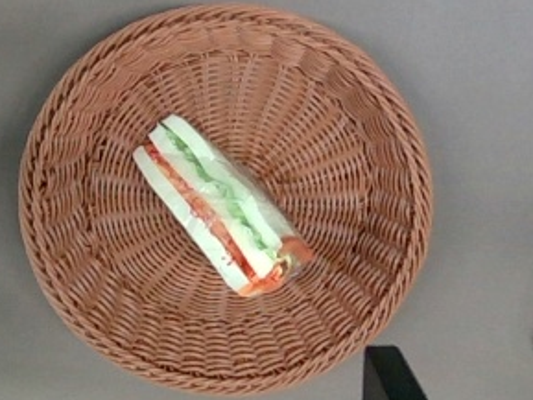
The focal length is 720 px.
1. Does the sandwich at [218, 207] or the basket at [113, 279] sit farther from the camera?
My answer is the basket.
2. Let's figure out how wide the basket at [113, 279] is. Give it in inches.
12 in, roughly.
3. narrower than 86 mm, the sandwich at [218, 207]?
Yes.
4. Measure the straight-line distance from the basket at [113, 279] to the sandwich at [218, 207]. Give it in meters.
It's about 0.14 m.
